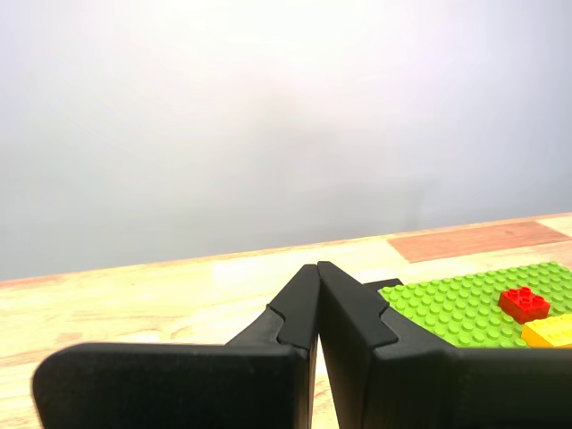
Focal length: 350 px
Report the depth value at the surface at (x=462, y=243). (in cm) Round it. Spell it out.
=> fifty-three centimetres
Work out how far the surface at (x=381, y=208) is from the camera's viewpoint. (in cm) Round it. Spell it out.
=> one hundred thirteen centimetres
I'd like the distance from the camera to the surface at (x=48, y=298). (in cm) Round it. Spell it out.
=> forty-three centimetres
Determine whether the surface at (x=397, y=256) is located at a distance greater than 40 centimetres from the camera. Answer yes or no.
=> yes
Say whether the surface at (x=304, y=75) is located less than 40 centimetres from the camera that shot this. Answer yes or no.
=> no
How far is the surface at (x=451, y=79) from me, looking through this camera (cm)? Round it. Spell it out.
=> one hundred three centimetres
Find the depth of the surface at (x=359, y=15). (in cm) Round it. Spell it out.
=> ninety-one centimetres
